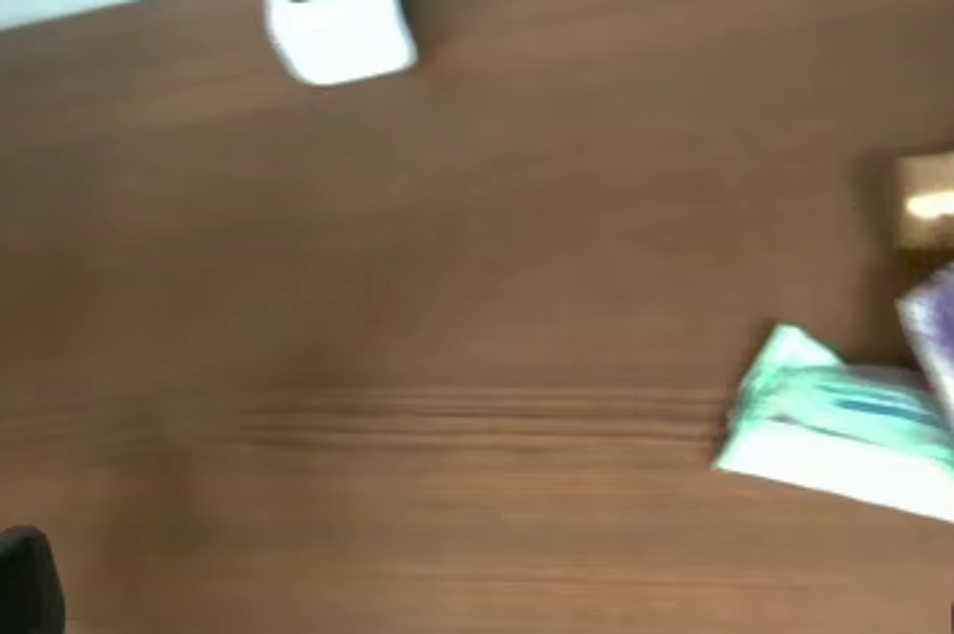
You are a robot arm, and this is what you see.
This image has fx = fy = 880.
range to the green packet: 39.7 centimeters.
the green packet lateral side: Right.
